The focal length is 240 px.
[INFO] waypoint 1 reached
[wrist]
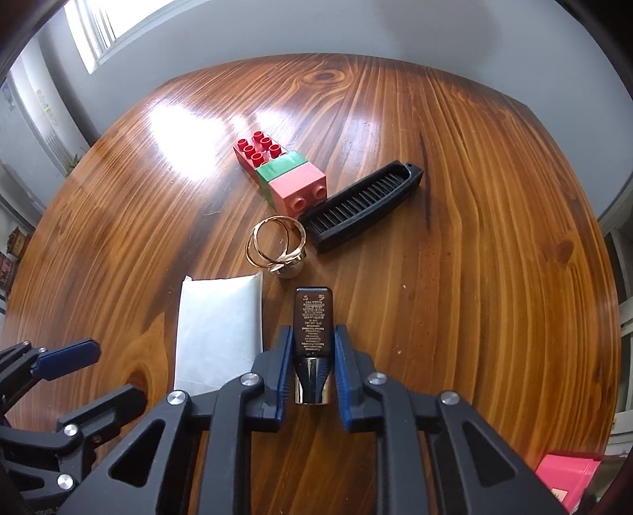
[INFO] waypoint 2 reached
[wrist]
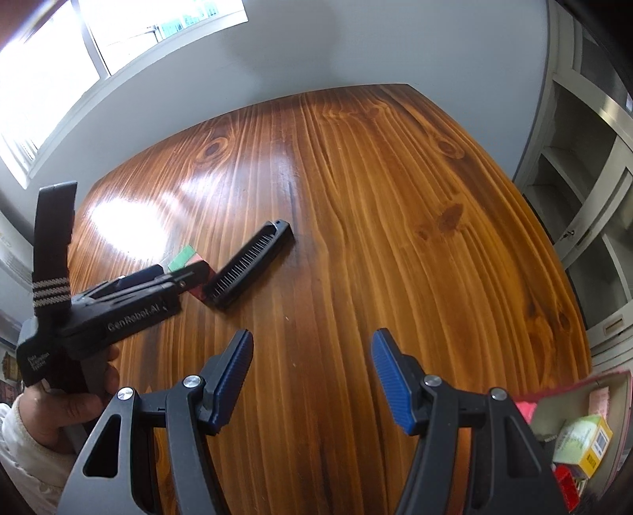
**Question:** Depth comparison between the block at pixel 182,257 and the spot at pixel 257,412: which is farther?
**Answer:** block at pixel 182,257

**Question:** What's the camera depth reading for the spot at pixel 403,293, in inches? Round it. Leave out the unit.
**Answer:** 7

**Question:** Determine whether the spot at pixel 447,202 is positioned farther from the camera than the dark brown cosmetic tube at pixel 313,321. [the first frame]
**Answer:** yep

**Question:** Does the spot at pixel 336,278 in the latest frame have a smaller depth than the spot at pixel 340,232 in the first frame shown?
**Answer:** nope

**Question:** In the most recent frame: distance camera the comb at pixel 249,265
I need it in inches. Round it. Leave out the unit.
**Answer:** 8

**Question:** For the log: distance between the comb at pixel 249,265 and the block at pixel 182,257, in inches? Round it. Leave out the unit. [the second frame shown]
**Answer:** 3

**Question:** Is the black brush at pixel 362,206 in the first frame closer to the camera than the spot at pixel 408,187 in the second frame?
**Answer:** yep

